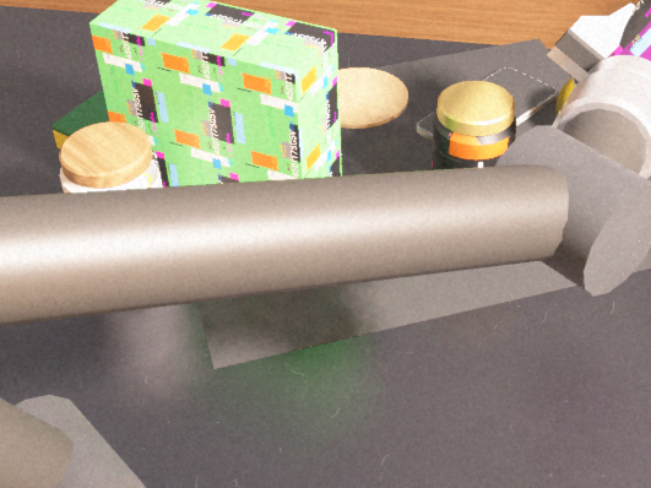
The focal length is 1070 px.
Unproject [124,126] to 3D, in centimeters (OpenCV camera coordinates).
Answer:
(-15.6, -9.1, 83.4)

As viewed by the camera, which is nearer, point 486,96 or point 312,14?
point 486,96

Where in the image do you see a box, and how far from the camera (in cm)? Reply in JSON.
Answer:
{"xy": [221, 87], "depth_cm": 79.2}

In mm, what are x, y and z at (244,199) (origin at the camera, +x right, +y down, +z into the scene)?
(-35, -19, 466)

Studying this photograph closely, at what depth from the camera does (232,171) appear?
84.3 centimetres

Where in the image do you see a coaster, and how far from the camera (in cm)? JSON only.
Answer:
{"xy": [369, 97], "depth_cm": 106.8}

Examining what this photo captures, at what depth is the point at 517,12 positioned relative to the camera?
4.609ft

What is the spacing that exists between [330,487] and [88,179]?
0.286 m

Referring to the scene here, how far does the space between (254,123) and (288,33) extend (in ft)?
0.232

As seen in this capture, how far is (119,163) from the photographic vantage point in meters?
0.799

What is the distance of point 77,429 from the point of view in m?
0.566

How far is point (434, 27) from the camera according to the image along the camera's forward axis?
1446 millimetres

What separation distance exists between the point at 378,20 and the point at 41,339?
2.560ft

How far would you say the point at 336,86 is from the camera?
0.823m

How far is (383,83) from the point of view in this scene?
108.5cm

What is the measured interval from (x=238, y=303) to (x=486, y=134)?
24.1 cm

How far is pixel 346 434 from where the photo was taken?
2.490 feet

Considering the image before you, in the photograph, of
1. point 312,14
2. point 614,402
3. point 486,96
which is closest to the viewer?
point 614,402
